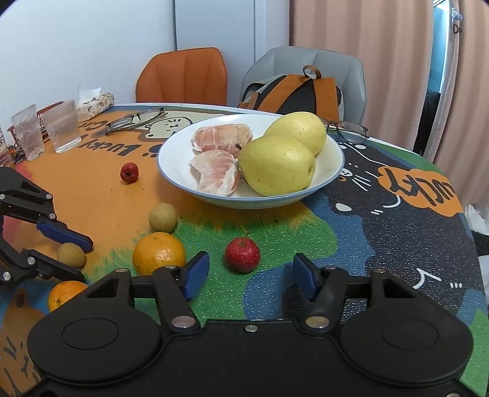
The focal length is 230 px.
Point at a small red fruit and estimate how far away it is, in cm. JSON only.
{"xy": [243, 254], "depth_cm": 15.5}
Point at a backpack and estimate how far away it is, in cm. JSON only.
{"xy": [293, 95], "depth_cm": 64.9}
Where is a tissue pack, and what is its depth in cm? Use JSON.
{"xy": [95, 101], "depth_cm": 52.9}
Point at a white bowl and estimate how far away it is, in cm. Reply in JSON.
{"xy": [324, 180], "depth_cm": 19.3}
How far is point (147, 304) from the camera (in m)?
0.134
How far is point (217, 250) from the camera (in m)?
0.180
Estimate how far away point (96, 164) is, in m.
0.300
